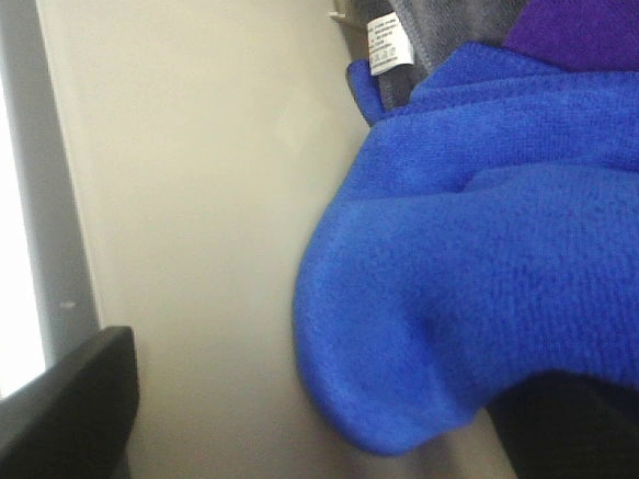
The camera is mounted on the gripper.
[INFO] distance camera to the spot at <90, 401> (centimeters): 10
[INFO] distance camera to the spot at <597, 376> (centimeters): 9
[INFO] distance camera to the spot at <21, 453> (centimeters): 7
